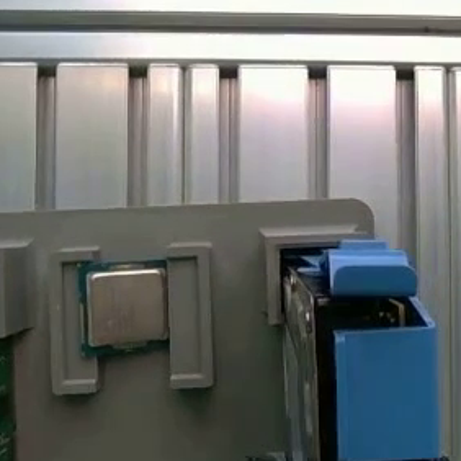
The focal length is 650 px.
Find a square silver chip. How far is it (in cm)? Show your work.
Position in the image: (123, 295)
Opposite edges: (87, 308), (165, 304)
Span in the image = sqrt((165 - 87)^2 + (308 - 304)^2) = 78 px
Physical span: about 3.1 cm
Depth = focal length * physical span / span in the image = 650 * 3.1 / 78 = 25.8 cm
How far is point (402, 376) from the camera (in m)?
0.122
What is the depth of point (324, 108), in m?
0.288
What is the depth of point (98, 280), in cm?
25.6
